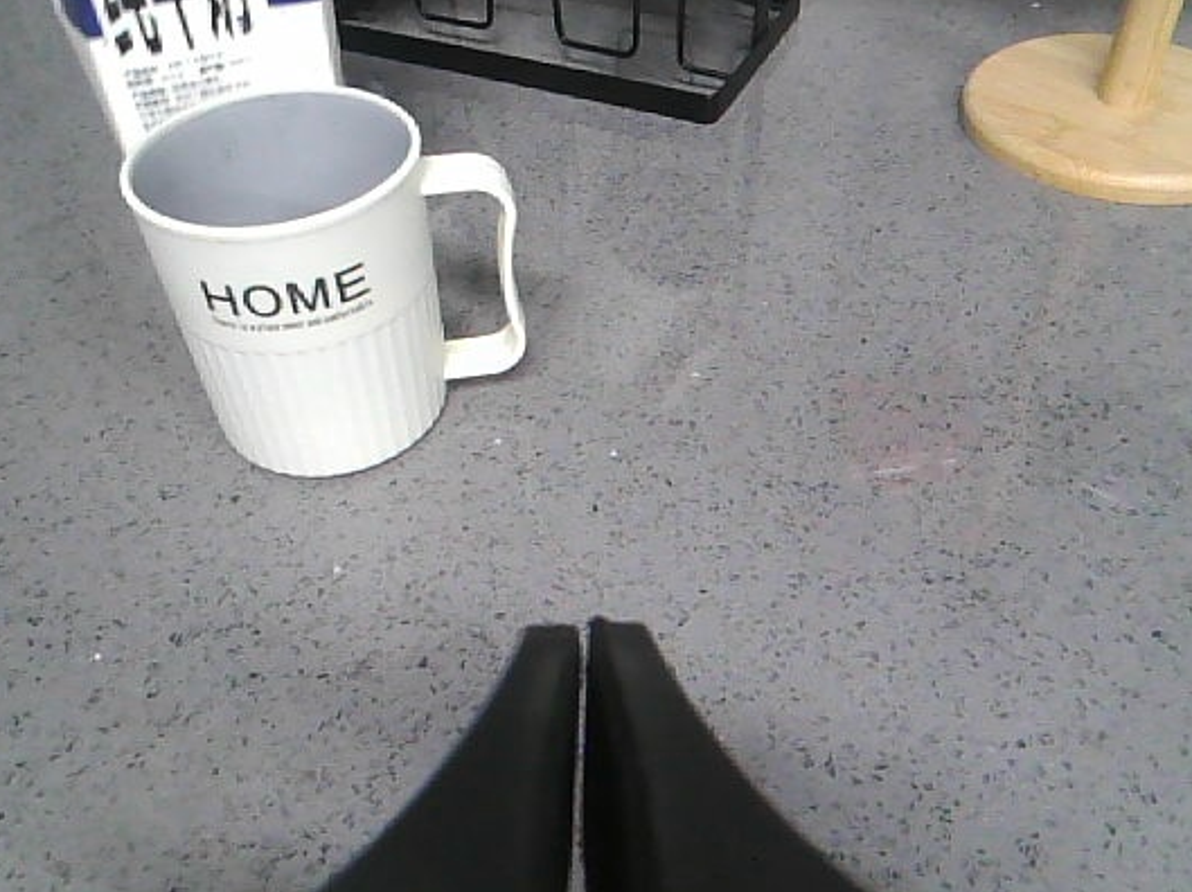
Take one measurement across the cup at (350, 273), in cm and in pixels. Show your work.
Actual span ≈ 11.6 cm
Opposite edges: (275, 91), (419, 438)
Apparent span = √((419 - 275)² + (438 - 91)²) = 376 px
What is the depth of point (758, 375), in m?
0.387
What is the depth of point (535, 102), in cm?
52.7
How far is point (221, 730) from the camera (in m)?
0.293
